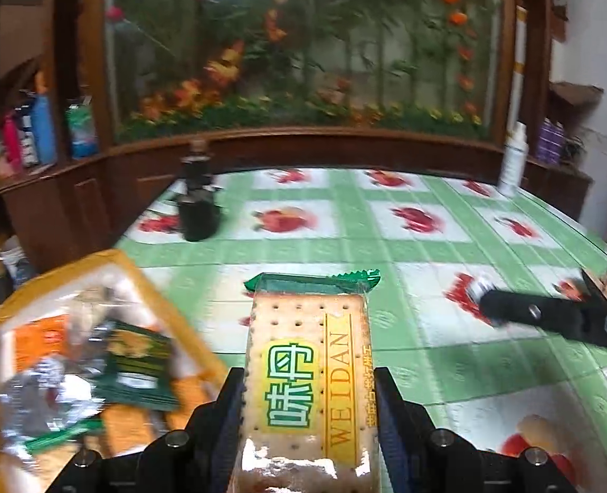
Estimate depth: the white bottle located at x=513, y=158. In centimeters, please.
The distance between the lens and the white bottle located at x=513, y=158 is 57.9 cm.
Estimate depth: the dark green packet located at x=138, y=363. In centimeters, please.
The distance between the lens and the dark green packet located at x=138, y=363 is 18.2 cm.
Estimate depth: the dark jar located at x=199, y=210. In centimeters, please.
The distance between the lens and the dark jar located at x=199, y=210 is 41.6 cm.
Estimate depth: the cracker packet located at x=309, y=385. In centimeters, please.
The distance between the lens and the cracker packet located at x=309, y=385 is 10.4 cm.
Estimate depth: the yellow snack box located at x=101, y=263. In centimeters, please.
The distance between the lens and the yellow snack box located at x=101, y=263 is 30.5 cm.
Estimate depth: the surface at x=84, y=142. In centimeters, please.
The distance between the lens and the surface at x=84, y=142 is 117.4 cm.
